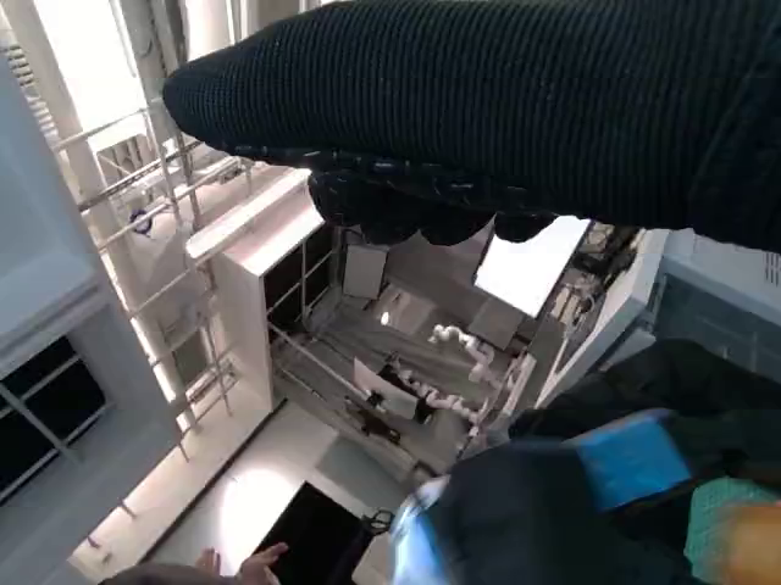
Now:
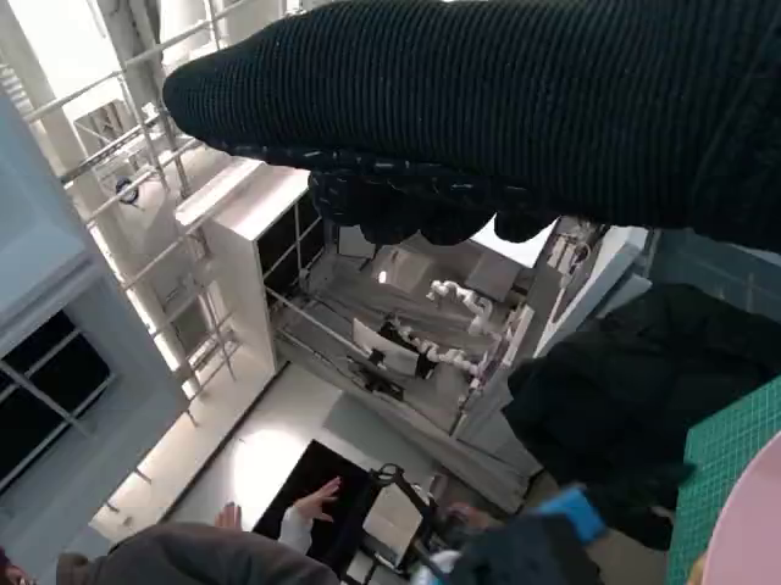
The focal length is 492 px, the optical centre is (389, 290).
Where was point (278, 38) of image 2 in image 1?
on the gripper
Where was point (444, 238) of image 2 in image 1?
on the gripper
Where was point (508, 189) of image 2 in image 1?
on the gripper
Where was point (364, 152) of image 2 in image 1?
on the gripper
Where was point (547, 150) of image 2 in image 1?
on the gripper
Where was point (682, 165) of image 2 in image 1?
on the gripper
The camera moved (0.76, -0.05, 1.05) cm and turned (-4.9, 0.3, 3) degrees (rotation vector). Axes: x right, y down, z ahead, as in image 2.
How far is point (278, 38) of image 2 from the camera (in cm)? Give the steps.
In image 1: it moves with the camera, so can't triangulate
Estimated depth: about 8.4 cm
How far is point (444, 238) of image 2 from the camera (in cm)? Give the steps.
In image 1: it moves with the camera, so can't triangulate
Estimated depth: about 12.9 cm
